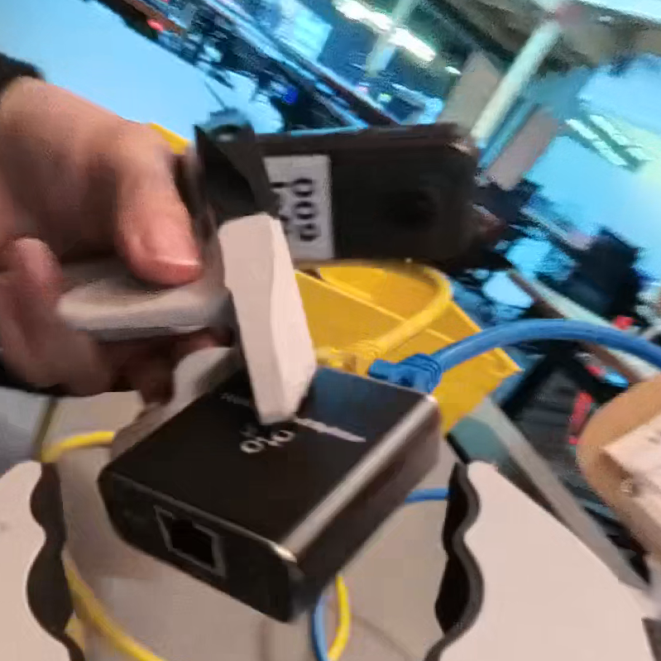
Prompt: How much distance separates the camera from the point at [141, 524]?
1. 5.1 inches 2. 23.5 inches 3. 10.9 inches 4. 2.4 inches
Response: 1.

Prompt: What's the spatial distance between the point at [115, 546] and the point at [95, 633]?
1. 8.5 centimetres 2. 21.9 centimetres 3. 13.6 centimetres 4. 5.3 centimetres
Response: 4.

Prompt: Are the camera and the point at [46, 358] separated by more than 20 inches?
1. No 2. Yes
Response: 1.

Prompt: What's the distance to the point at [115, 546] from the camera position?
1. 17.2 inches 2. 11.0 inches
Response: 2.

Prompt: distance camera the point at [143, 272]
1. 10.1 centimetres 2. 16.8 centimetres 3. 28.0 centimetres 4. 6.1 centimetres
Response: 2.

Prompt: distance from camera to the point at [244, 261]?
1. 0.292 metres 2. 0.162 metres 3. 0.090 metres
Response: 2.

